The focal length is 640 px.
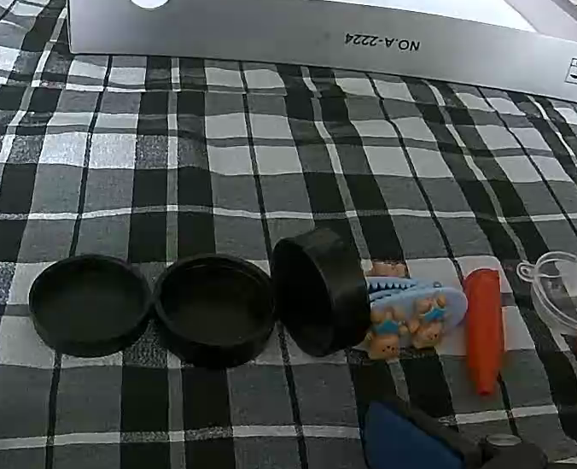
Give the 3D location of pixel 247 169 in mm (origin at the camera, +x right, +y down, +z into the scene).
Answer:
(-15, -24, 232)

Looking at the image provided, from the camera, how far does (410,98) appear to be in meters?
0.29

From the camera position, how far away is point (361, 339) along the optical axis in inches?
6.52

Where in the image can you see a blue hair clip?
[410, 306]

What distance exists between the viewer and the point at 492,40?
0.982ft

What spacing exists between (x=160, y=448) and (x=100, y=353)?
0.03 meters

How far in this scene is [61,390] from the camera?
0.15m

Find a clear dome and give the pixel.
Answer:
(572, 293)

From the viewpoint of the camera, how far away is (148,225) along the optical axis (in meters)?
0.20

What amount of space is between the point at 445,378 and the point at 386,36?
0.585ft

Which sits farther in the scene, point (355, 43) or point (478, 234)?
point (355, 43)

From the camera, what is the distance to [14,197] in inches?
7.89

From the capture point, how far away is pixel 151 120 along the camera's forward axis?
0.805 feet

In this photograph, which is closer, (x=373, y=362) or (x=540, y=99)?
(x=373, y=362)

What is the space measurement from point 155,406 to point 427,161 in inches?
5.97

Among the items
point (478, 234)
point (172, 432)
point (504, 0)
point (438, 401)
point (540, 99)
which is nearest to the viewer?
point (172, 432)

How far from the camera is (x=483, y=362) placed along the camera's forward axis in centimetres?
17.0

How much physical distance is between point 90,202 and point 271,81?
11.2cm

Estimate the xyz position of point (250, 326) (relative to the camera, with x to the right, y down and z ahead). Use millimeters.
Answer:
(-10, 25, 170)
